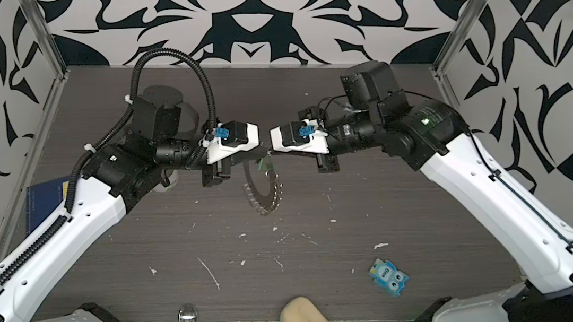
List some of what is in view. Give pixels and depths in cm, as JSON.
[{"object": "blue owl toy", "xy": [385, 272], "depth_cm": 83.3}]
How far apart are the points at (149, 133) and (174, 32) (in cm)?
68.3
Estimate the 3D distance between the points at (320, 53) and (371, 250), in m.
0.61
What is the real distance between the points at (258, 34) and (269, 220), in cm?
53.5
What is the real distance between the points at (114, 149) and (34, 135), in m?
0.69
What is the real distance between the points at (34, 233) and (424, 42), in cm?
114.7
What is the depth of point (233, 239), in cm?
89.6
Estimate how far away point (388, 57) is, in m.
1.26
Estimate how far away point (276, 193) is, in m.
0.68
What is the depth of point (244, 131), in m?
0.56
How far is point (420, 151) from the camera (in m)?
0.49
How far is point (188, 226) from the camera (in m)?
0.92
